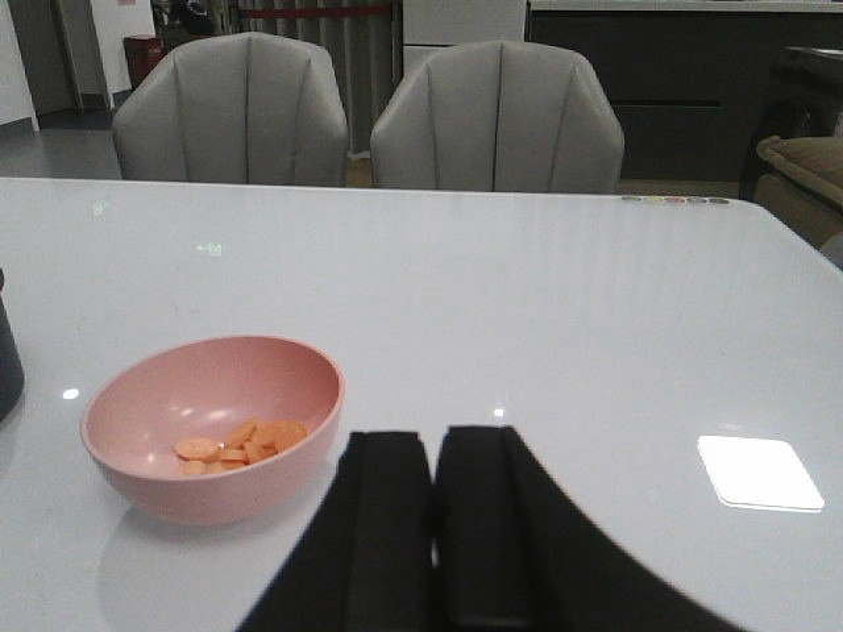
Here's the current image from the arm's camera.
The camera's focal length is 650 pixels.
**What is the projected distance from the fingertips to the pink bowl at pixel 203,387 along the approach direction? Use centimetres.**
Along where the gripper points, the separation between its tips and the pink bowl at pixel 203,387 is 26.1 centimetres.

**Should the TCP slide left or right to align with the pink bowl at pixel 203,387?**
To line up with the pink bowl at pixel 203,387, the gripper must shift left.

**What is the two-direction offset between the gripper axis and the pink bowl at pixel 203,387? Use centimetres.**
Aligning the claw with the pink bowl at pixel 203,387 in the gripper frame takes 13.9 centimetres to the left and 12.2 centimetres down.

